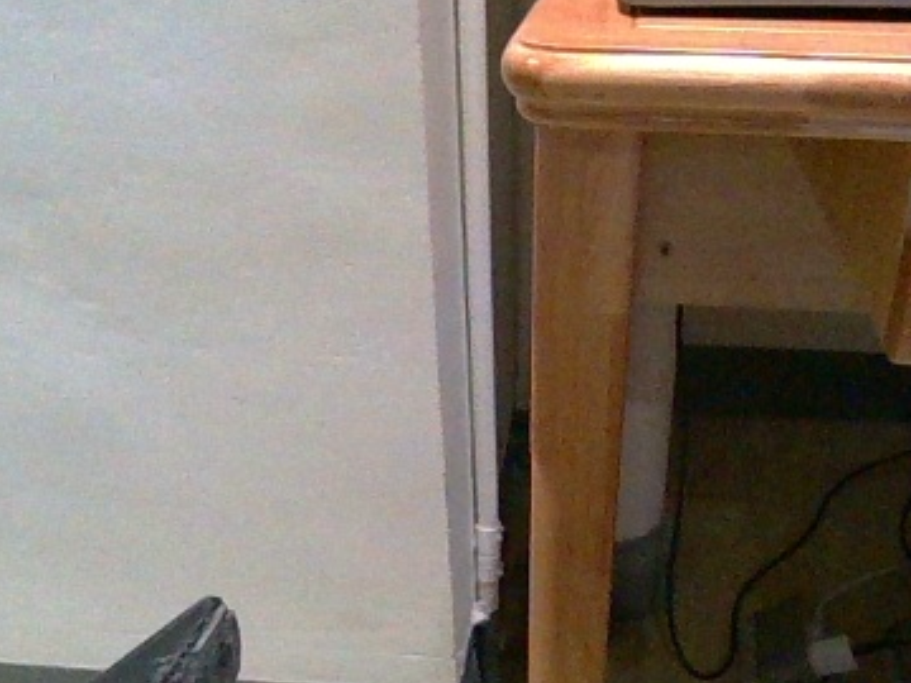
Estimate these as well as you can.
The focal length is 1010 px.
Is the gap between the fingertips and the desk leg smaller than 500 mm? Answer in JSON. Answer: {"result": true}
